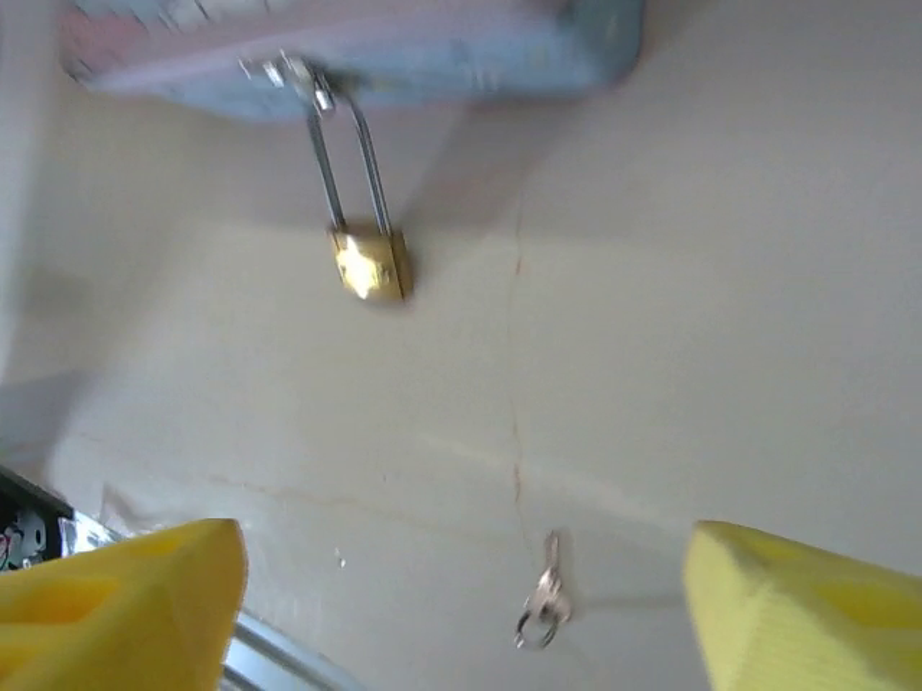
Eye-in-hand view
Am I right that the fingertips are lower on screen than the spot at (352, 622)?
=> No
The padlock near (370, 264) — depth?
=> Approx. 20.2 centimetres
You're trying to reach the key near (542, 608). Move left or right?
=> Right
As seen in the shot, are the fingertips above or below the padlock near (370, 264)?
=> Below
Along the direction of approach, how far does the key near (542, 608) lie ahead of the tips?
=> Approx. 7.1 centimetres
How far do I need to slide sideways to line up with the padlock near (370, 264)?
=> 3.4 centimetres left
